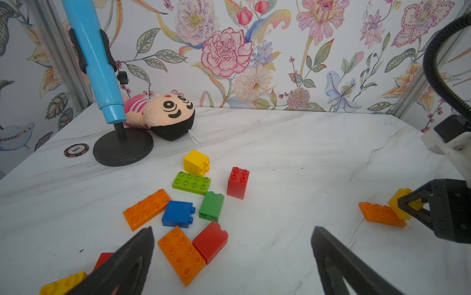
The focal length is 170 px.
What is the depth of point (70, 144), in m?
0.353
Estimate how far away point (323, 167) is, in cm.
38.5
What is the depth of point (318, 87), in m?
0.616
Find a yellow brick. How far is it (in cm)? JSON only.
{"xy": [197, 162], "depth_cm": 30.9}
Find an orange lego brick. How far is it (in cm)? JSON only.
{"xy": [184, 256], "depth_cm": 20.9}
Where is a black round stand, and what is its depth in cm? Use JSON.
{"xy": [125, 144], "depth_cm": 34.4}
